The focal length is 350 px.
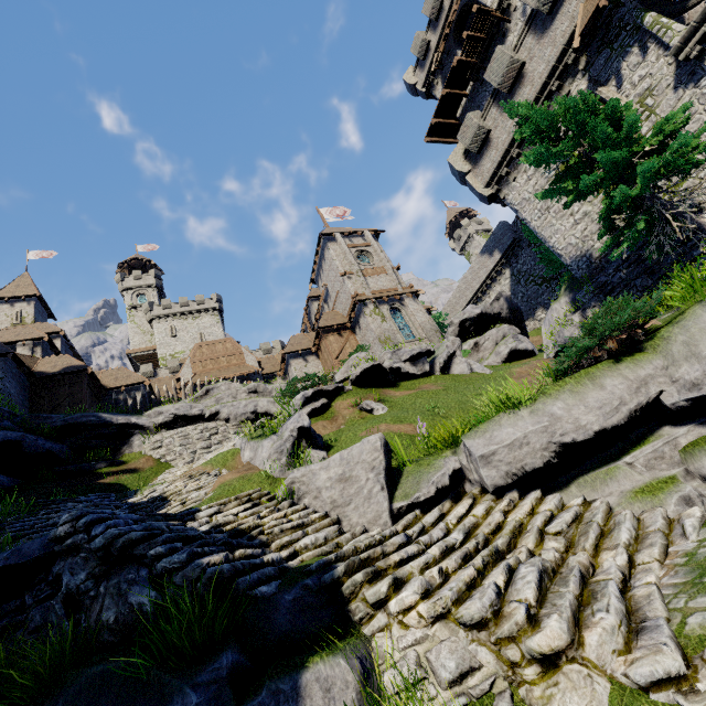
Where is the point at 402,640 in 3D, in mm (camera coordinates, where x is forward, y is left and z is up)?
(3586, -499, -2919)

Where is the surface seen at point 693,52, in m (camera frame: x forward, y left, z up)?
(11.77, -11.35, 10.03)

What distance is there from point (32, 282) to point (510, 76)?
47842 mm

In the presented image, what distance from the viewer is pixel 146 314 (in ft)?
182

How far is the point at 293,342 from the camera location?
3497cm

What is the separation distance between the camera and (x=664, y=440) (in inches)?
231

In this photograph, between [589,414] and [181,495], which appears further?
[181,495]

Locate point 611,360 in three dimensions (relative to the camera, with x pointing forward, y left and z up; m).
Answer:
(6.47, -4.74, -0.13)

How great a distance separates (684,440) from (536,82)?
1804 cm

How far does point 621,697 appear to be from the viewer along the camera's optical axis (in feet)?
8.53

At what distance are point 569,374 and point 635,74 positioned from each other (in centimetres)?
1406

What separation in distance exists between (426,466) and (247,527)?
3618 mm

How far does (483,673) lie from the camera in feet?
10.3

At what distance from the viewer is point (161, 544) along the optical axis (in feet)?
16.4

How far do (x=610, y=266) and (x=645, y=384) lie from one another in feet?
39.3

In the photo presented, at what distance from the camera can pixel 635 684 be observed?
2613mm

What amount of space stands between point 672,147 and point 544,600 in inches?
471

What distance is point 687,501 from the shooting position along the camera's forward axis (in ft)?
16.8

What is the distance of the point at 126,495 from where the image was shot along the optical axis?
1038cm

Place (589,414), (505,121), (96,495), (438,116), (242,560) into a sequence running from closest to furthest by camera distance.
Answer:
1. (242,560)
2. (589,414)
3. (96,495)
4. (505,121)
5. (438,116)

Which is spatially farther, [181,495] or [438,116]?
[438,116]

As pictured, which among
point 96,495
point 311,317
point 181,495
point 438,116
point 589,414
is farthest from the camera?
point 311,317

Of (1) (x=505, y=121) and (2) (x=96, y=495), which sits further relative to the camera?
(1) (x=505, y=121)
